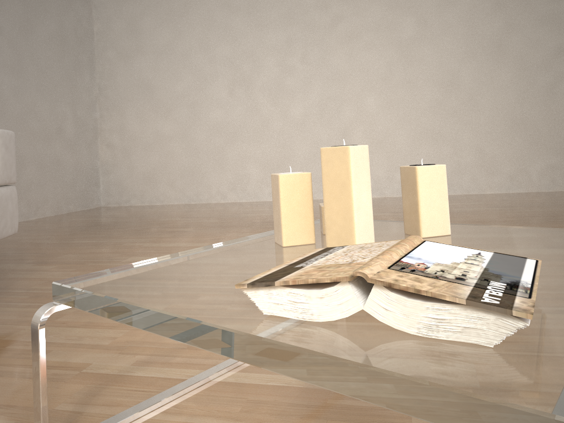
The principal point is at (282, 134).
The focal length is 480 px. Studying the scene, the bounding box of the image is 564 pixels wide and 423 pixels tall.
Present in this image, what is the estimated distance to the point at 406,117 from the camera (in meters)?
4.34

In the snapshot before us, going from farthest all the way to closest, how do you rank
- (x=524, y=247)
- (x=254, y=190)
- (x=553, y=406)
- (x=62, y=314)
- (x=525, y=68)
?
(x=254, y=190) > (x=525, y=68) > (x=62, y=314) > (x=524, y=247) > (x=553, y=406)

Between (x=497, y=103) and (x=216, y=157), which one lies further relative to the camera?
(x=216, y=157)

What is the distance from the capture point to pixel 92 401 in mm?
870

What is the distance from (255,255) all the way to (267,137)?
3842 mm

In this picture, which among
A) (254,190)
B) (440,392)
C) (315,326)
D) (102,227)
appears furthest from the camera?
(254,190)

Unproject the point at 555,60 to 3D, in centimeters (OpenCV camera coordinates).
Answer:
(229, -62, 404)

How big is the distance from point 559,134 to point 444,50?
1.17m

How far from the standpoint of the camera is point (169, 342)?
3.71 ft

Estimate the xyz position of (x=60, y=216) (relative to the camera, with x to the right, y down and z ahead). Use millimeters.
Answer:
(-1999, 740, 4359)

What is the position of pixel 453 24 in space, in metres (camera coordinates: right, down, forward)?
(1.51, -0.97, 4.26)

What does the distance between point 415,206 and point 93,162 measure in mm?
4692

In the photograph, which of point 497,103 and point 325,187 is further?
point 497,103

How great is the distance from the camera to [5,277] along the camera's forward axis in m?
1.93

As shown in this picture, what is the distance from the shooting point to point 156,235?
2842 millimetres

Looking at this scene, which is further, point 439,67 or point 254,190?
point 254,190

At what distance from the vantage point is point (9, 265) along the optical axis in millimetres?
2180

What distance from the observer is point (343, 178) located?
853 millimetres

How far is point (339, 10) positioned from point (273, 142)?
54.9 inches

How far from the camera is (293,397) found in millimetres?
841

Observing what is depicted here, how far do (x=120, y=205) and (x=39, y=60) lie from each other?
166cm

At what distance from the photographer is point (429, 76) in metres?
4.30

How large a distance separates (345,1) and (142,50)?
216cm
